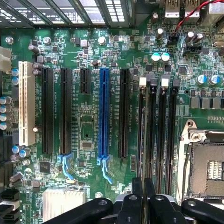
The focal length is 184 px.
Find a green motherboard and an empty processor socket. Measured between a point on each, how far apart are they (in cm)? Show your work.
Green motherboard: at (90, 107), depth ≈ 19.6 cm
Empty processor socket: at (216, 168), depth ≈ 18.8 cm
Offset across the image ≈ 14.6 cm
Depth offset = 19.6 - 18.8 = 0.8 cm
Total distance = sqrt(offset across the image^2 + depth offset^2) = sqrt(14.6^2 + 0.8^2) = 14.6 cm
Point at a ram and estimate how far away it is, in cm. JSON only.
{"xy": [142, 139], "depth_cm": 19.1}
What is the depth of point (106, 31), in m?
0.189
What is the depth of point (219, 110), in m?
0.185
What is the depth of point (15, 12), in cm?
16.3
